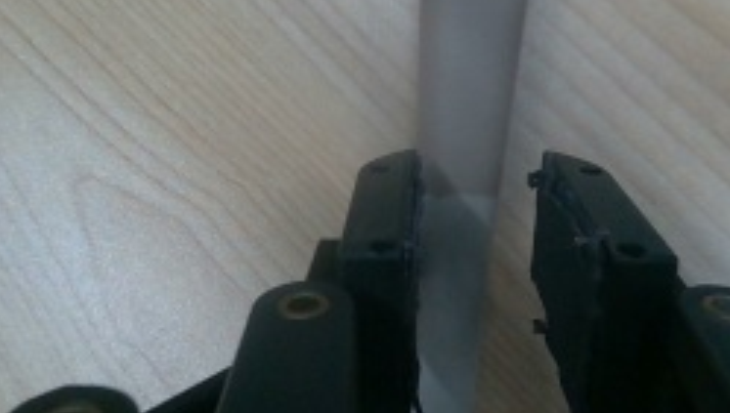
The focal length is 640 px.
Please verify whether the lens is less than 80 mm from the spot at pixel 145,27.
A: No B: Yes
A

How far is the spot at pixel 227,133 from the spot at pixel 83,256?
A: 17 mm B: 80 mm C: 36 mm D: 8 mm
C

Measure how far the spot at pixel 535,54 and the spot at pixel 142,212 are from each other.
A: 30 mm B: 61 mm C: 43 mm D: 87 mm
D

